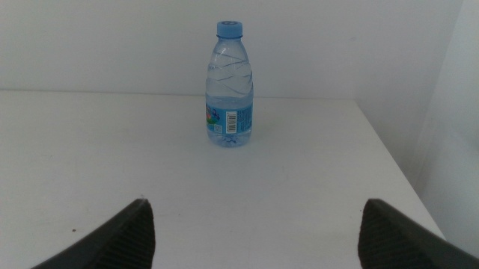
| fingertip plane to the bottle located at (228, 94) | 333 mm |
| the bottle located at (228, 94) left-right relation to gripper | Left |
